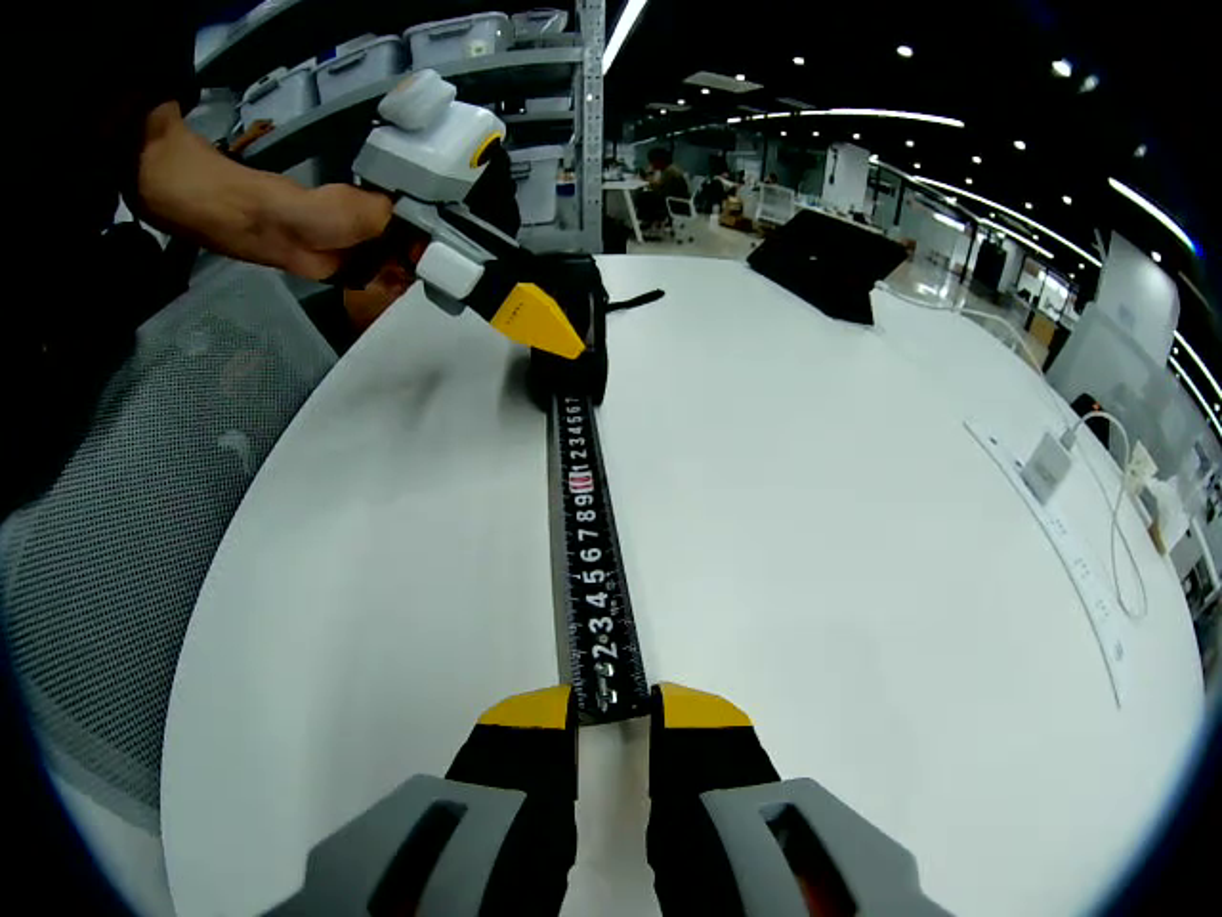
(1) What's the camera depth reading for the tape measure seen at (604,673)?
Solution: approx. 11 centimeters
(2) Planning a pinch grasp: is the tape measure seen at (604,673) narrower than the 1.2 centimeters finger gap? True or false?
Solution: false
